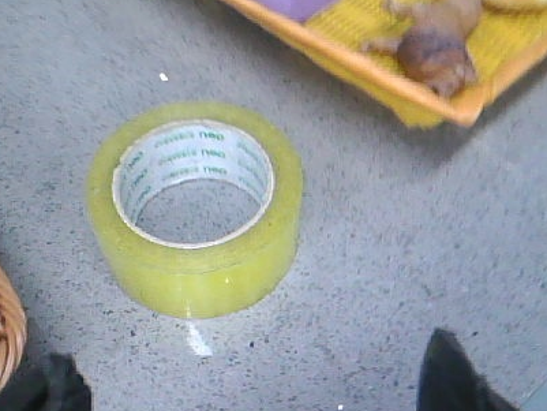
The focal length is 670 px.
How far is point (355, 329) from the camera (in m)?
0.35
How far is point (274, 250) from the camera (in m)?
0.33
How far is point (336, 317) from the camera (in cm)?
35.1
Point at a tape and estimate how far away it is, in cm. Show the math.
Position in the image: (179, 144)
Edges: (195, 103), (195, 317)
Apparent span = 317 - 103 = 214 px
True span ≈ 11.7 cm
Depth = focal length · true span / apparent span = 670 · 11.7 / 214 = 36.6 cm
